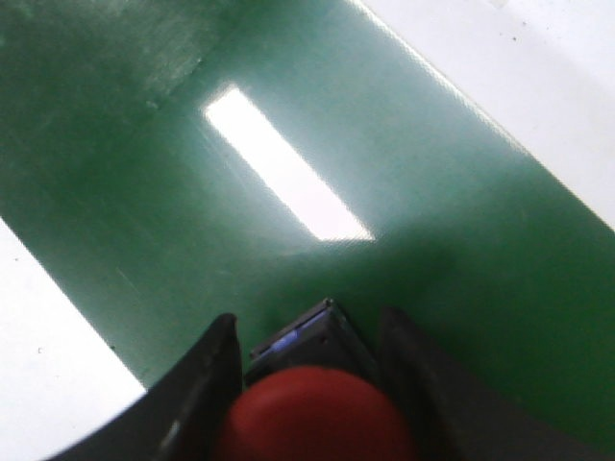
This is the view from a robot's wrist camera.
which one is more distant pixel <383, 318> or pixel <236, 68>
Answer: As for pixel <383, 318> and pixel <236, 68>, the farther away is pixel <236, 68>.
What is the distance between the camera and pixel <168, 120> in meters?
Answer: From the lens, pixel <168, 120> is about 0.17 m away.
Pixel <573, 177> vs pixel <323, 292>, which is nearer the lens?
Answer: Between pixel <573, 177> and pixel <323, 292>, the one more in the foreground is pixel <323, 292>.
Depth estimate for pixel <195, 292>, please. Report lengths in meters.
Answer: The camera sees pixel <195, 292> at a depth of 0.17 m.
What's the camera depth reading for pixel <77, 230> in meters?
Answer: The distance between the camera and pixel <77, 230> comes out to 0.17 m.
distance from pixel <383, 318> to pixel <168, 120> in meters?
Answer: Pixel <383, 318> and pixel <168, 120> sit about 0.11 m from each other.
